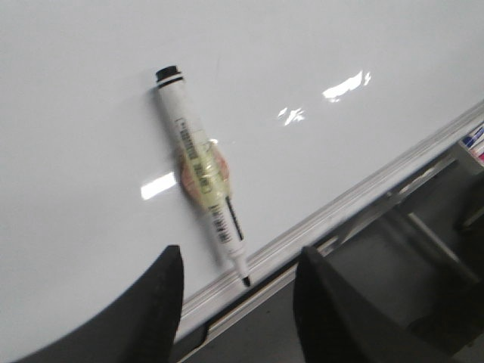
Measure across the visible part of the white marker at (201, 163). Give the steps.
Real size ≈ 14.5 cm
Edges: (166, 67), (248, 286)
Apparent size = √((248 − 166)² + (286 − 67)²) = 234 px
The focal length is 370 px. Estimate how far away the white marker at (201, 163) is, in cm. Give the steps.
Depth = focal length × real size / apparent size = 370 × 14.5 / 234 = 22.9 cm
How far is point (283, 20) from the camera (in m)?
0.265
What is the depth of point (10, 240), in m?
0.194
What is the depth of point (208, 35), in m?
0.239
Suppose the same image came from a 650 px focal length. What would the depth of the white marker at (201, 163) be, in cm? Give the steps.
Depth = focal length × real size / apparent size = 650 × 14.5 / 234 = 40.3 cm
